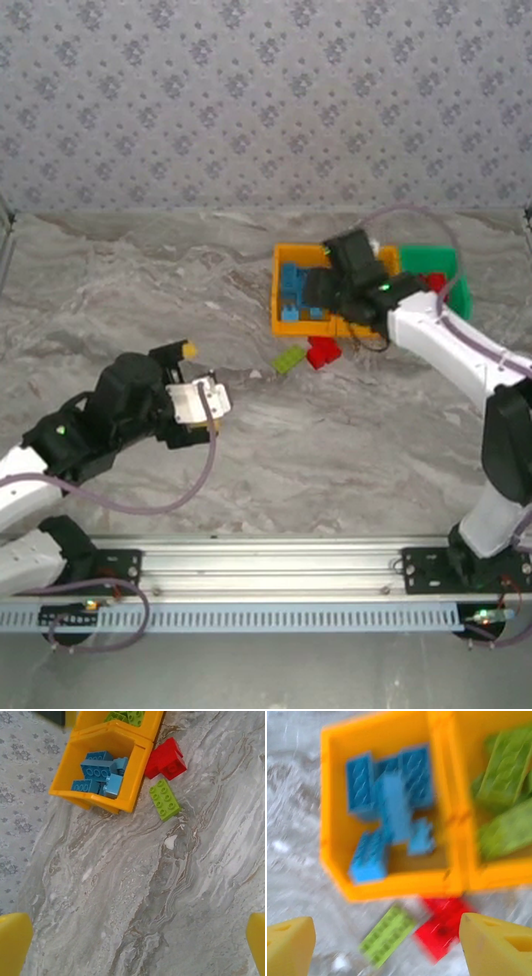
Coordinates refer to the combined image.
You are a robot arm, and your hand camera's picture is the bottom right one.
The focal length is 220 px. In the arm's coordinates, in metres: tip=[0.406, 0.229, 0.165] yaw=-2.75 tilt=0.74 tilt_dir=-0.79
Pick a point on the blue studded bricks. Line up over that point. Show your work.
Blue studded bricks: at (389, 805)
Where the gripper would land: (430, 908)
Gap right in the image ~ -0.024 m
Gap up in the image ~ 0.094 m
Image right, in the arm's axes = (cos(yaw), sin(yaw)) = (cos(-2.75), sin(-2.75)) = (-0.924, -0.382)
Image up, in the arm's axes = (-sin(yaw), cos(yaw)) = (0.382, -0.924)
Move = gap right * image right + gap up * image up = -0.024 * (-0.924, -0.382) + 0.094 * (0.382, -0.924) = (0.058, -0.078) m
New position = tip + move = (0.406, 0.229) + (0.058, -0.078) = (0.464, 0.151) m
Distance to move = sqrt(0.058**2 + (-0.078)**2) = 0.097 m
Lined up before moving (within 0.02 m)? 0.097 >= 0.02, so no
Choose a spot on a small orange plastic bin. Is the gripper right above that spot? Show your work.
Small orange plastic bin: at (331, 821)
Where the gripper would land: (430, 908)
Gap right in the image ~ -0.078 m
Gap up in the image ~ 0.081 m
Image right, in the arm's axes = (cos(yaw), sin(yaw)) = (cos(-2.75), sin(-2.75)) = (-0.924, -0.382)
Image up, in the arm's axes = (-sin(yaw), cos(yaw)) = (0.382, -0.924)
Move = gap right * image right + gap up * image up = -0.078 * (-0.924, -0.382) + 0.081 * (0.382, -0.924) = (0.103, -0.045) m
New position = tip + move = (0.406, 0.229) + (0.103, -0.045) = (0.509, 0.184) m
Distance to move = sqrt(0.103**2 + (-0.045)**2) = 0.112 m
Lined up (within 0.02 m)? 0.112 >= 0.02, so no
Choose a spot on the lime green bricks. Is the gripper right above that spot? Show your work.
Lime green bricks: at (508, 821)
Where the gripper would land: (430, 908)
Gap right in the image ~ 0.076 m
Gap up in the image ~ 0.075 m
Image right, in the arm's axes = (cos(yaw), sin(yaw)) = (cos(-2.75), sin(-2.75)) = (-0.924, -0.382)
Image up, in the arm's axes = (-sin(yaw), cos(yaw)) = (0.382, -0.924)
Move = gap right * image right + gap up * image up = 0.076 * (-0.924, -0.382) + 0.075 * (0.382, -0.924) = (-0.042, -0.098) m
New position = tip + move = (0.406, 0.229) + (-0.042, -0.098) = (0.364, 0.131) m
Distance to move = sqrt((-0.042)**2 + (-0.098)**2) = 0.107 m
Lined up (within 0.02 m)? 0.107 >= 0.02, so no
